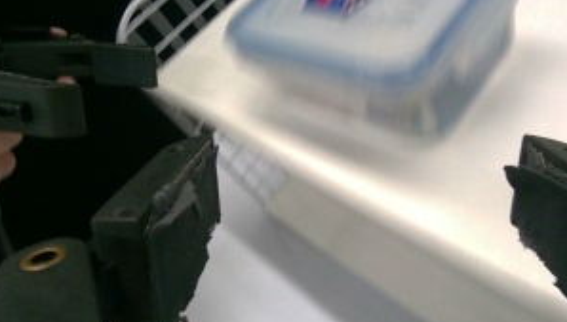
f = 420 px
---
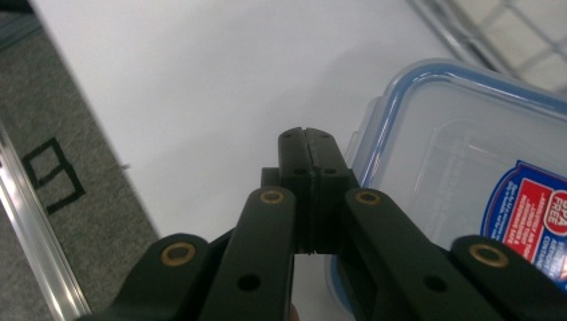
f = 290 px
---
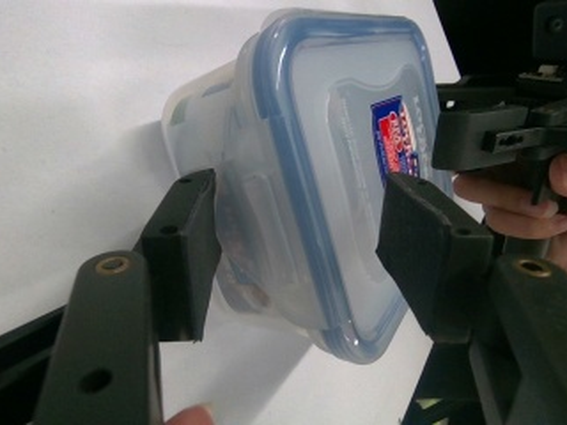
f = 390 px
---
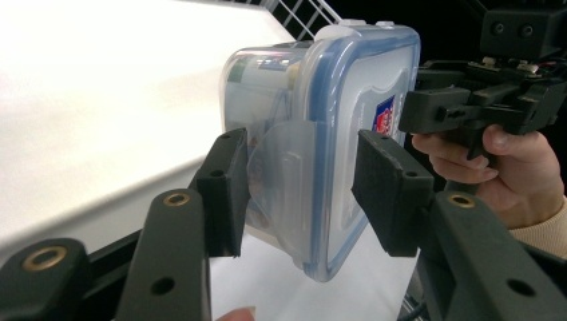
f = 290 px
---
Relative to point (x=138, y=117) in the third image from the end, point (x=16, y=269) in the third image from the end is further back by sixty-two centimetres.
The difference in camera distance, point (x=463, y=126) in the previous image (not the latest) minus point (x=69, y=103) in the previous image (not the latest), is four centimetres.
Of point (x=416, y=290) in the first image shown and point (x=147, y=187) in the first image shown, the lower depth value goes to point (x=147, y=187) in the first image shown.
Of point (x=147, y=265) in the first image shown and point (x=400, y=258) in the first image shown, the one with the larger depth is point (x=400, y=258) in the first image shown.
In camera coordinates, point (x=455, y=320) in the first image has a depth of thirty-one centimetres.
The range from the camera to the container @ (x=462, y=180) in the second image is thirteen centimetres.
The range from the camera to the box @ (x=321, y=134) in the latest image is ten centimetres.
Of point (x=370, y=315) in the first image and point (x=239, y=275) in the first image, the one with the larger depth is point (x=239, y=275) in the first image.
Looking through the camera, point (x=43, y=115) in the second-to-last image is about ten centimetres away.
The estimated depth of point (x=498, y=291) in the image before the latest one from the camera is seven centimetres.
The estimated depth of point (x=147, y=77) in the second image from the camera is fifteen centimetres.
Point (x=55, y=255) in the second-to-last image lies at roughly nine centimetres from the camera.
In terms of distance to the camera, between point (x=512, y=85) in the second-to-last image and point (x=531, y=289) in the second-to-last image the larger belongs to point (x=512, y=85) in the second-to-last image.
